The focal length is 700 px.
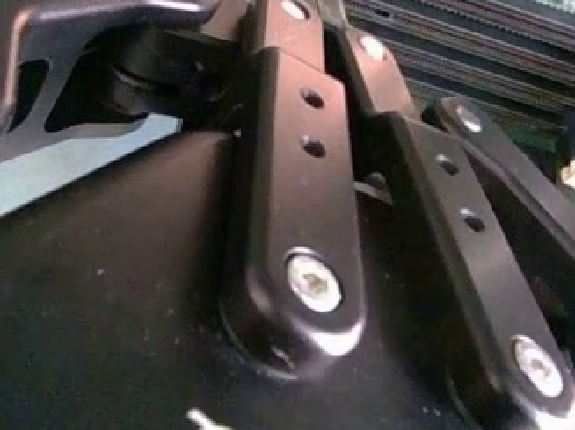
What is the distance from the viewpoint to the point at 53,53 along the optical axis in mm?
87

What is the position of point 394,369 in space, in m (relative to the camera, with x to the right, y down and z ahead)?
(0.010, 0.014, 0.067)

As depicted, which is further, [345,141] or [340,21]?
[340,21]

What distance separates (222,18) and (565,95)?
0.11 meters

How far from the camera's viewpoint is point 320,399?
60mm

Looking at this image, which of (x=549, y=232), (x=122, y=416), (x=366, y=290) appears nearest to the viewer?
(x=122, y=416)

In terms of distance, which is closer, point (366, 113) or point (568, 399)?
point (568, 399)

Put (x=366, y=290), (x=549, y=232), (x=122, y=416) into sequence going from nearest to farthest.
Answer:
(x=122, y=416), (x=366, y=290), (x=549, y=232)

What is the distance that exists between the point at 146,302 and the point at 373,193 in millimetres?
39

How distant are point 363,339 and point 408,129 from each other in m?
0.03

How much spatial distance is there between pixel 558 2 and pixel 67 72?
11.9 centimetres

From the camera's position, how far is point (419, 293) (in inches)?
3.04

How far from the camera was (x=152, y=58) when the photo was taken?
100mm

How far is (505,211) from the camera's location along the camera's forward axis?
10.0 cm

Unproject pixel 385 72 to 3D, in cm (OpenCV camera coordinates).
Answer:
(1.5, -2.2, 10.8)

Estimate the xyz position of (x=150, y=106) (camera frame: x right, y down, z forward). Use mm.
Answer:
(-21, -17, 106)

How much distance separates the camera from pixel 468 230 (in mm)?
80

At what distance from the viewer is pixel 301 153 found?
0.252ft

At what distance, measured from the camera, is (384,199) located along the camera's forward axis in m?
0.09

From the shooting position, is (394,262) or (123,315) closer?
(123,315)

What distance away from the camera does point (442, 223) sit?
3.12 inches
